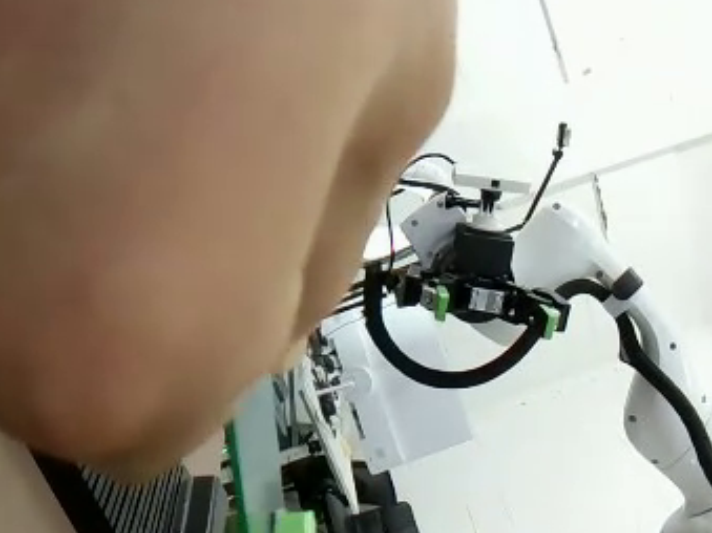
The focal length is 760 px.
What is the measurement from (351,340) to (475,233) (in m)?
1.80

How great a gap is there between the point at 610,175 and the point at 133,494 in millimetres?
4346

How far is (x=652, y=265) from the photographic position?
4.68 m

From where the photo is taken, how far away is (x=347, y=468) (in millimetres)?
2641

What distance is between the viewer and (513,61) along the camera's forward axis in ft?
13.51

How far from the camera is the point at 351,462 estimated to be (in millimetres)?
2808

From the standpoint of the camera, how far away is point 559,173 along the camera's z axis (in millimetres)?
4417

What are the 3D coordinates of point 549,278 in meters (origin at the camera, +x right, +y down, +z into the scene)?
(0.214, 0.010, 0.825)

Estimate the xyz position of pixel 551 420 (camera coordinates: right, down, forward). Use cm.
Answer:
(121.7, 91.9, 452.7)

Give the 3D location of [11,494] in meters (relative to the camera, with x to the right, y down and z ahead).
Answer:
(-0.187, 0.123, 0.373)

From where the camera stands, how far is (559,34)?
4.08 metres

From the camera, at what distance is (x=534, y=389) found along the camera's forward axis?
4871mm

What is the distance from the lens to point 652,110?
430.6 centimetres

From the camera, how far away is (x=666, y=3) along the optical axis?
4.04 meters

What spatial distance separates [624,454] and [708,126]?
2.05 meters

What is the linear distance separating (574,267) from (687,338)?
446.9cm
